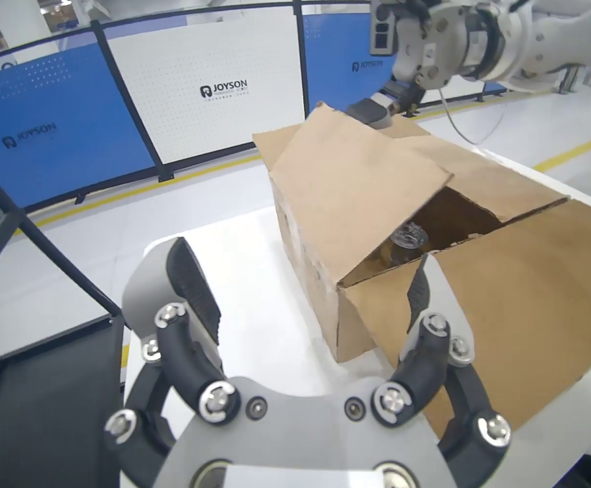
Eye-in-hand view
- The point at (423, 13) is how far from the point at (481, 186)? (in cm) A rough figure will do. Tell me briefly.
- About 19 centimeters, straight-line.
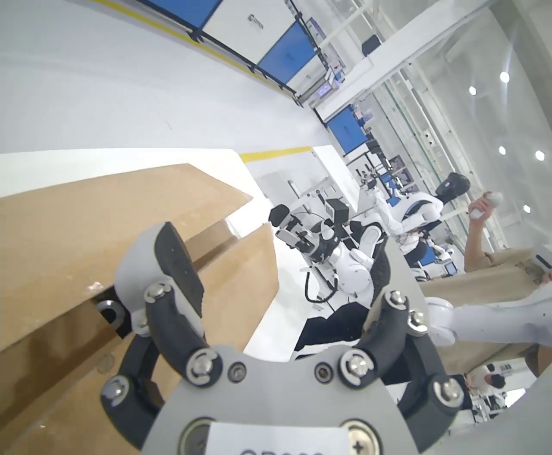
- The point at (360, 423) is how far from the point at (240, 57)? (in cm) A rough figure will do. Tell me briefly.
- About 409 centimeters, straight-line.
